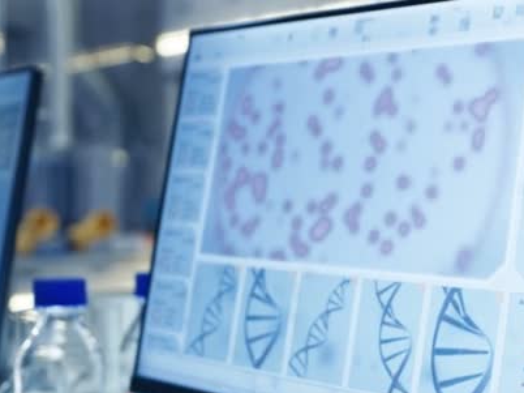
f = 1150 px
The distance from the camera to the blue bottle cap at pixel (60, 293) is 117.3 cm.
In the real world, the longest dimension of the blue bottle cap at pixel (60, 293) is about 5.3 cm.
